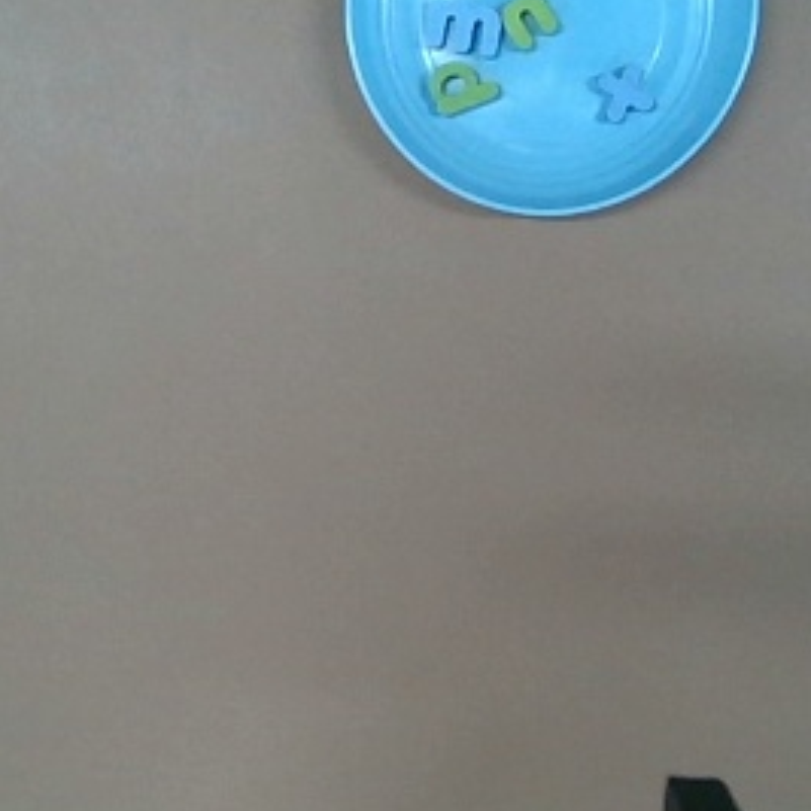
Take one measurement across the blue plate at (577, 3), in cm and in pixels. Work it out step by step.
True size ≈ 19.9 cm
Edges: (347, 3), (757, 3)
Size in pixels = 757 - 347 = 410 px
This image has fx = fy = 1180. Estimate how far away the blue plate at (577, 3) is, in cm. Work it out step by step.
Distance from the camera = focal length · true size / size in pixels = 1180 · 19.9 / 410 = 57.3 cm
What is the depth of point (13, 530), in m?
0.650
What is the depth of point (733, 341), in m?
0.617
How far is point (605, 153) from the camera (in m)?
0.597
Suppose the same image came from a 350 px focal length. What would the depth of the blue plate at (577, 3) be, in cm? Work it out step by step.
Distance from the camera = focal length · true size / size in pixels = 350 · 19.9 / 410 = 17.0 cm
